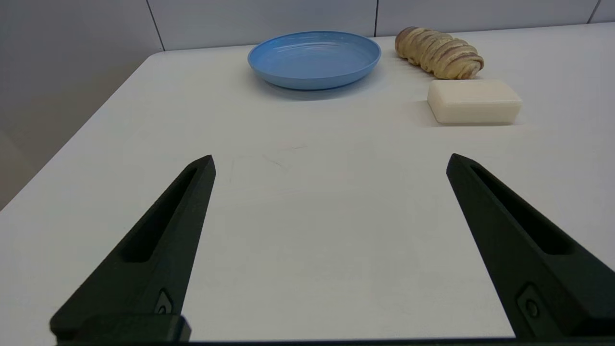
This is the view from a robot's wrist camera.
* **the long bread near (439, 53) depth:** 42.5cm.
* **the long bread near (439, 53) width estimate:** 6.1cm.
